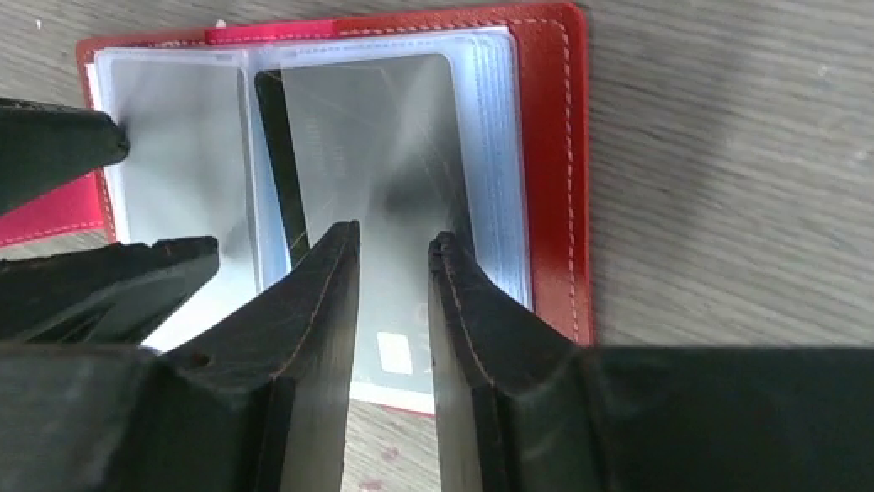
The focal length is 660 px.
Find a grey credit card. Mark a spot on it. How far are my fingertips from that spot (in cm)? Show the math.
Where the fingertips would meet: pixel (390, 241), depth ≈ 14.9 cm
Grey credit card: pixel (361, 135), depth ≈ 15.8 cm
Ahead = object depth − fingertip depth = 15.8 − 14.9 = 0.9 cm
Right of the fingertips ≈ -0.7 cm
Down from the fingertips ≈ -2.4 cm
Straight-line distance = √(ahead² + right² + down²) = √(0.9² + (-0.7)² + (-2.4)²) = 2.7 cm
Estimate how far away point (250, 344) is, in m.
0.08
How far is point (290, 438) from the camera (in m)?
0.06
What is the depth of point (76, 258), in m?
0.14
